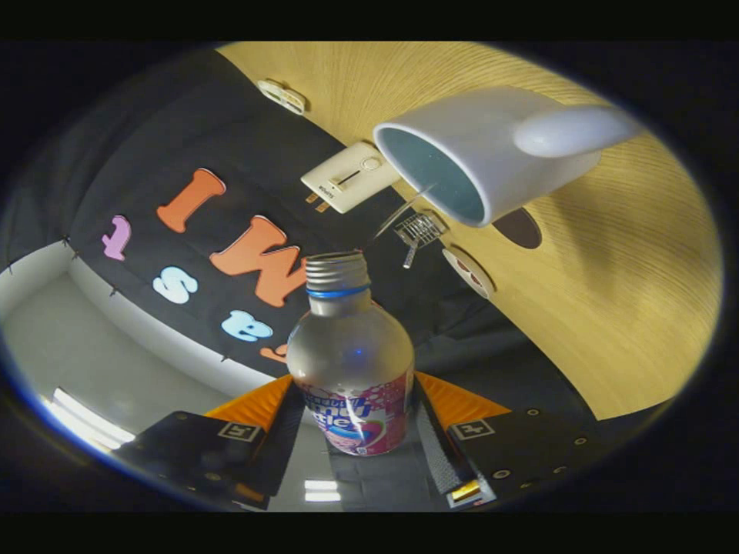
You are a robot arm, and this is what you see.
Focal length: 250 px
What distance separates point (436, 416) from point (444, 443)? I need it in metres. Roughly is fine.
Best guess: 0.02 m.
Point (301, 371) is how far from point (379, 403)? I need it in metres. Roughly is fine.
roughly 0.04 m
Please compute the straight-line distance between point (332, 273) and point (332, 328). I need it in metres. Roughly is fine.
Approximately 0.03 m.
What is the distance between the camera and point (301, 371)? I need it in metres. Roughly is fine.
Point (301, 371) sits about 0.10 m away.
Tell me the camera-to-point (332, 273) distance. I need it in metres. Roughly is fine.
0.10 m.
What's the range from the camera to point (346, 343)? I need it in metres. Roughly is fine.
0.10 m, roughly.
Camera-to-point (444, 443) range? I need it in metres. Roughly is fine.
Close to 0.07 m.
